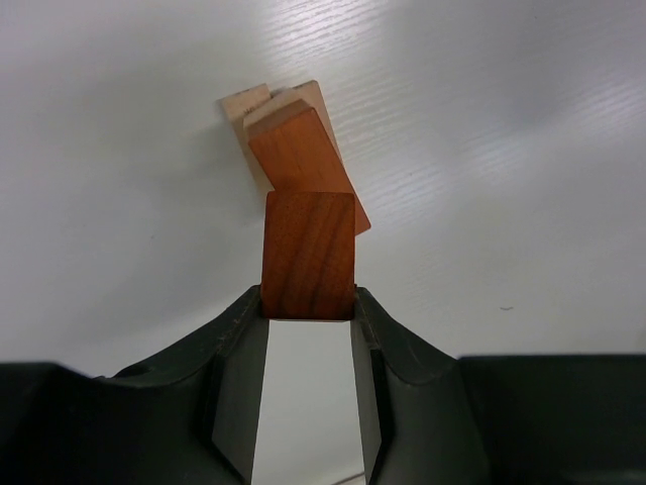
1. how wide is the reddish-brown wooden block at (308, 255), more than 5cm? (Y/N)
N.
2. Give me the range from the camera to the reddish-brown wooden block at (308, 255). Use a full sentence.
The distance from the camera to the reddish-brown wooden block at (308, 255) is 12.6cm.
